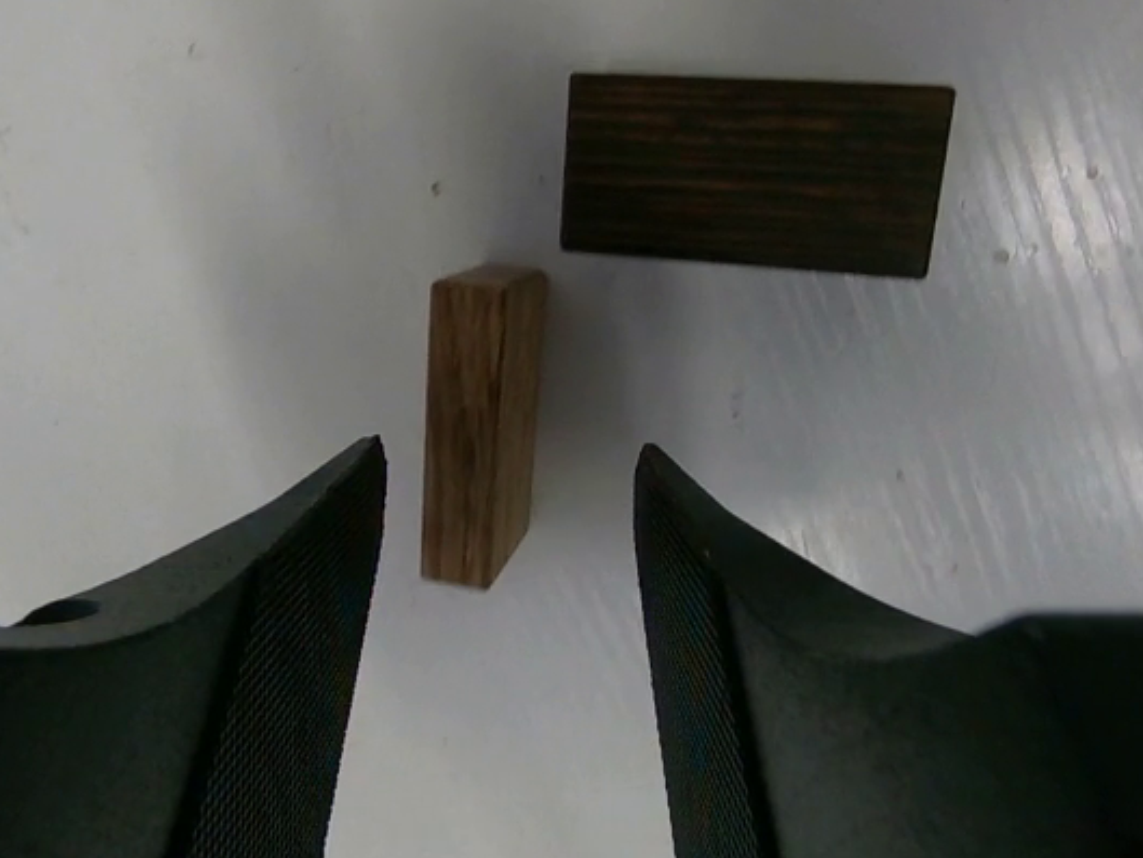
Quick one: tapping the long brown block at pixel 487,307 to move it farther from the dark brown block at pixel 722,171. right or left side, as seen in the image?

Right

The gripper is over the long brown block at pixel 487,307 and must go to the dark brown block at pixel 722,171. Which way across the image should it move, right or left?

Right

